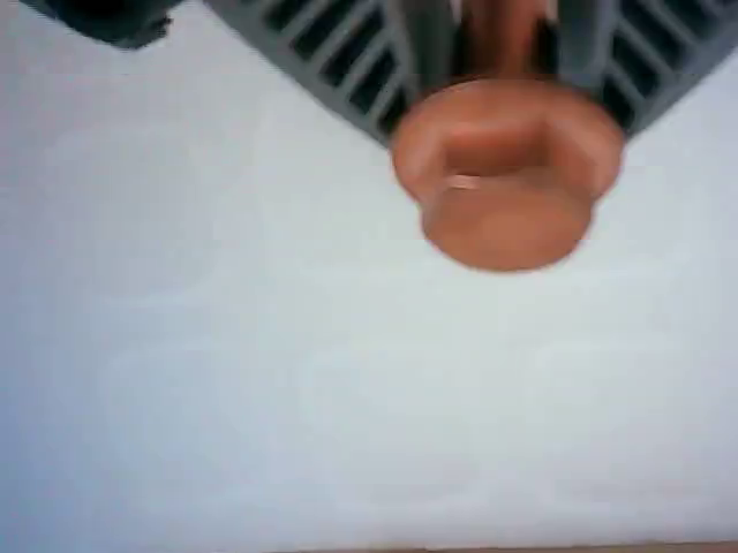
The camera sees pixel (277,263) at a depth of 32.0 centimetres.
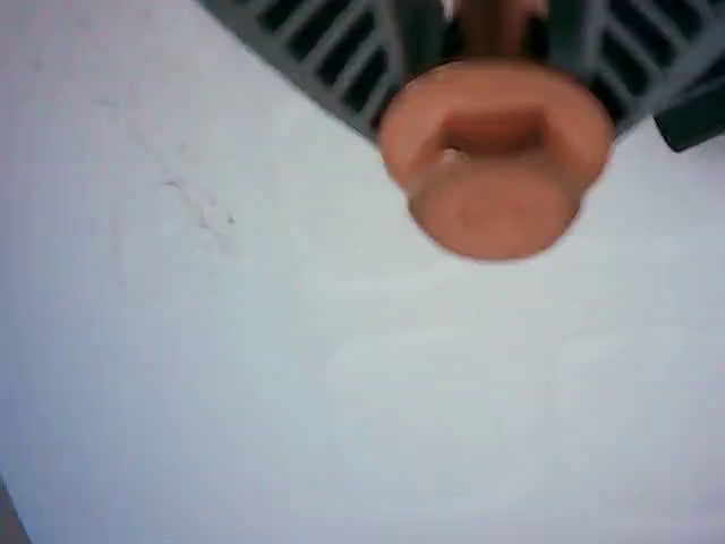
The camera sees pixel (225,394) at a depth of 25.4 centimetres.
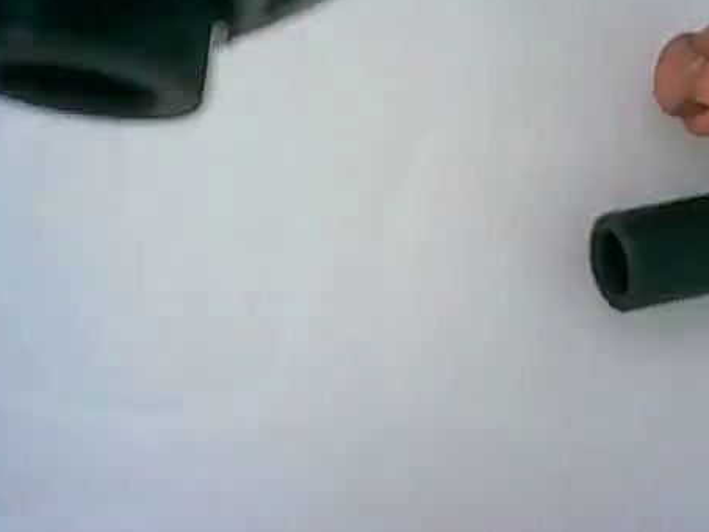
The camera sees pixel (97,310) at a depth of 30.2 centimetres.
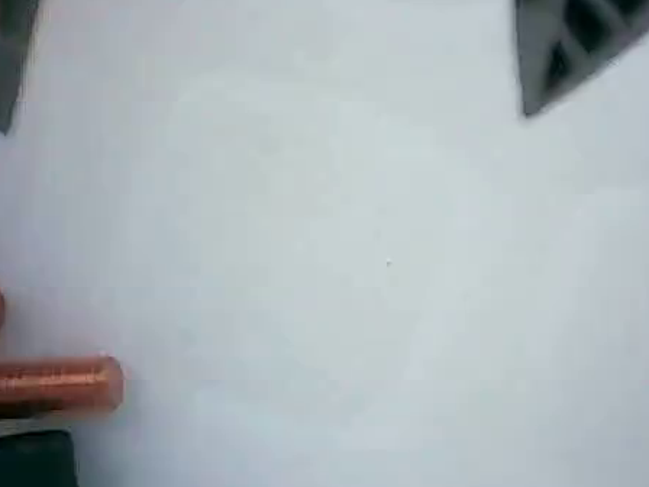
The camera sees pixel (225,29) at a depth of 22.9 centimetres.
